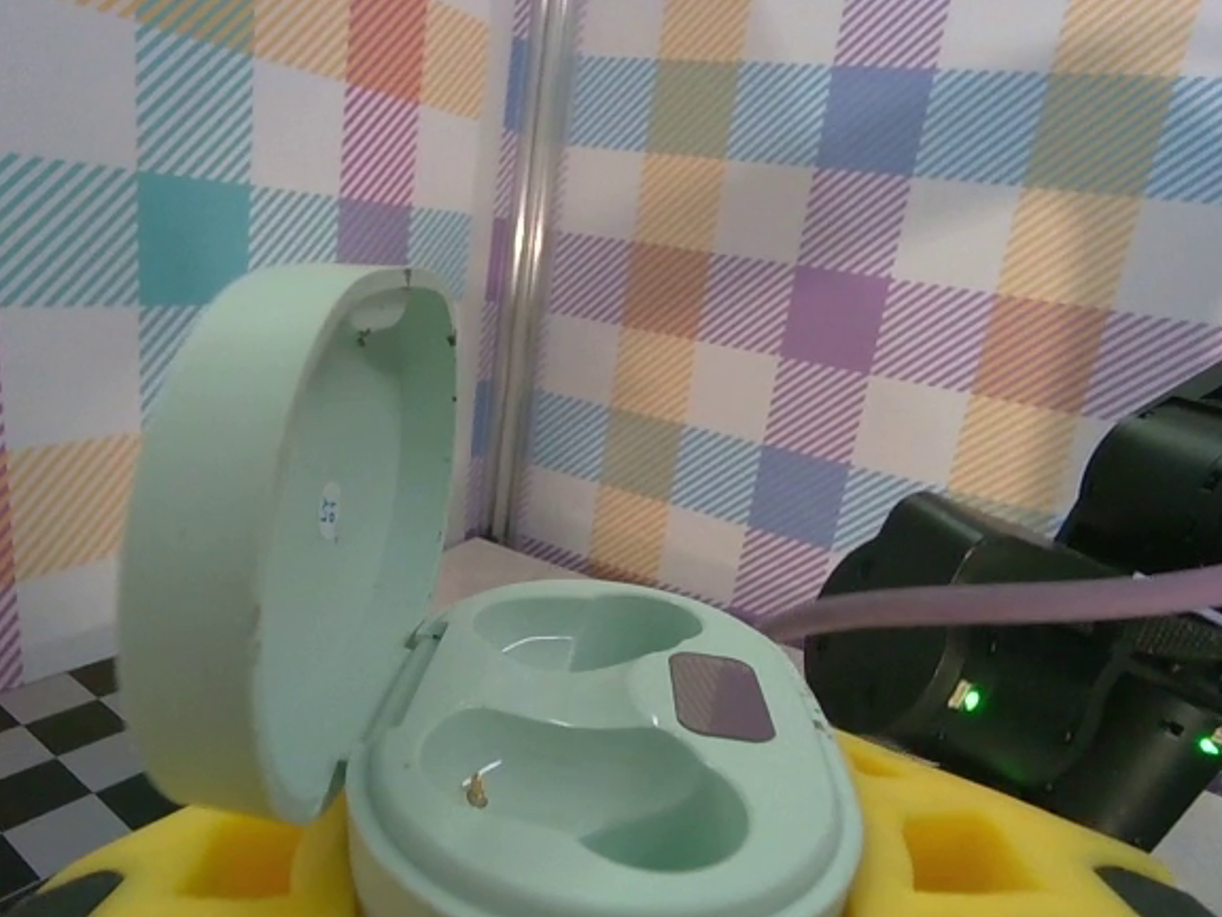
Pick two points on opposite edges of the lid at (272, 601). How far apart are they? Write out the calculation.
Real size: about 4.6 cm
Opposite edges: (237, 809), (331, 266)
Apparent size = sqrt((331 - 237)^2 + (809 - 266)^2) = 551 px
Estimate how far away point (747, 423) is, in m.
0.842
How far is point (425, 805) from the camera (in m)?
0.068
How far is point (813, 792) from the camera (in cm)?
7.3
